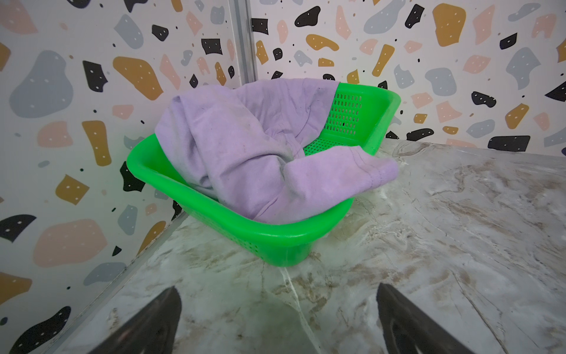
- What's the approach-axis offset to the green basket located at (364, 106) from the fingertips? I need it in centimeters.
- 33 cm
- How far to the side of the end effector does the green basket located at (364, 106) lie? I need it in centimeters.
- 16 cm right
